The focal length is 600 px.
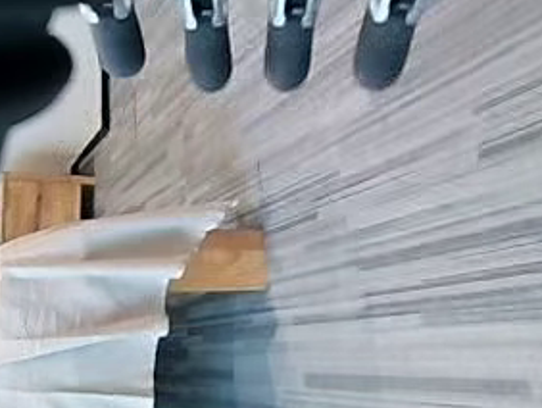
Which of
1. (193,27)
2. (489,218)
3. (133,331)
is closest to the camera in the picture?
(193,27)

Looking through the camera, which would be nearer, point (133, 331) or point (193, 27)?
point (193, 27)

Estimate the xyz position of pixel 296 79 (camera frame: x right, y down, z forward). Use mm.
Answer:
(9, -43, 207)

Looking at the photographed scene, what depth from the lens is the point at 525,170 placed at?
785mm

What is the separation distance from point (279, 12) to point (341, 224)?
3.012 feet

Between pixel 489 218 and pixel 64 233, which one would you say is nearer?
pixel 489 218

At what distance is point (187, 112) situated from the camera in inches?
63.82

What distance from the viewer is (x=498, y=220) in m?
0.81

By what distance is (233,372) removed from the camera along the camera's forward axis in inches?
53.33

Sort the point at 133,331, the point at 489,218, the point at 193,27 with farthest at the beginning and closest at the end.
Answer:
1. the point at 133,331
2. the point at 489,218
3. the point at 193,27

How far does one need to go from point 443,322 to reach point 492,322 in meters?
0.08

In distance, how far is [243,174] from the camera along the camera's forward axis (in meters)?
1.36

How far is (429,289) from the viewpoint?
2.971 ft

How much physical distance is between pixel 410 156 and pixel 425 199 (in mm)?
70

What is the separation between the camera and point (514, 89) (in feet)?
2.62

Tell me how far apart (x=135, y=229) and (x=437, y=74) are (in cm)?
59.5

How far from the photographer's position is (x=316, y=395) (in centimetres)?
111.4

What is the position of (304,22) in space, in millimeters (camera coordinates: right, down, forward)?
(9, -51, 169)

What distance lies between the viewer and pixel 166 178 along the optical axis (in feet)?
5.65

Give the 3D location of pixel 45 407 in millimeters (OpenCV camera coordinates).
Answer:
(-375, 336, 994)

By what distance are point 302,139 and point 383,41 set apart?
3.361 feet

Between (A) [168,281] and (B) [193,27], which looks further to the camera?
(A) [168,281]

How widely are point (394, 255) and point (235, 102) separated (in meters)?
0.60
